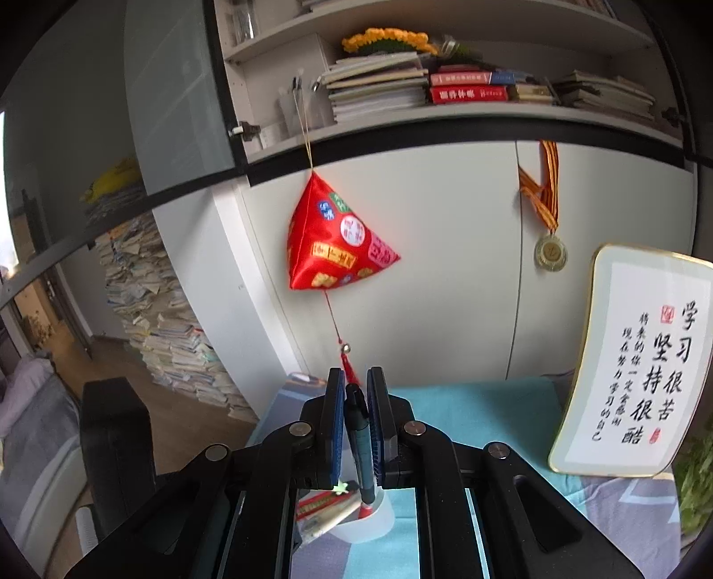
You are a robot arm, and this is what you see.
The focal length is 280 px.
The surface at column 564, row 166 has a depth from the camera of 315 mm.
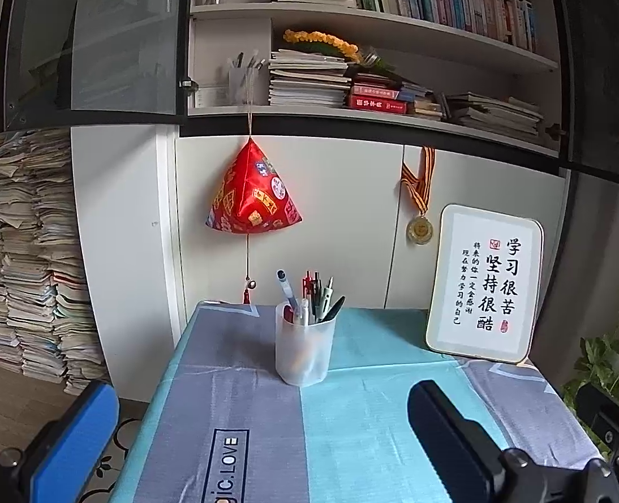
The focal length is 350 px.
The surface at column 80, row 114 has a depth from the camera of 367 mm.
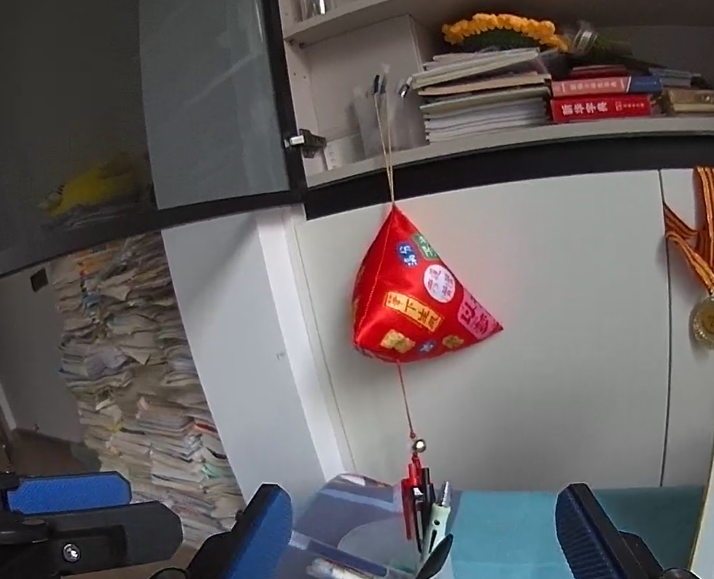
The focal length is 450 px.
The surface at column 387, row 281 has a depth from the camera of 511 mm.
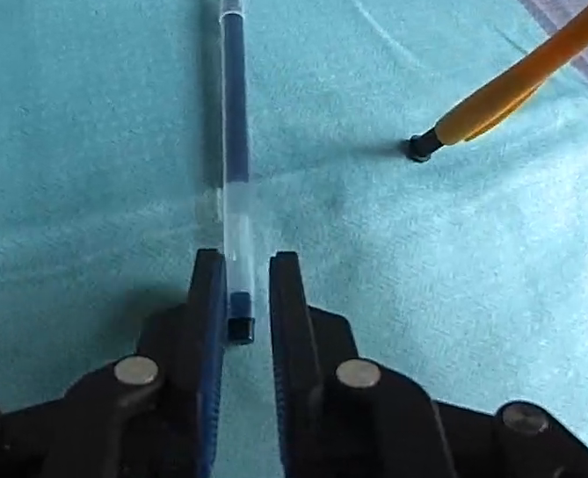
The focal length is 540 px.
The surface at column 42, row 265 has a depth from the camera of 130 mm.
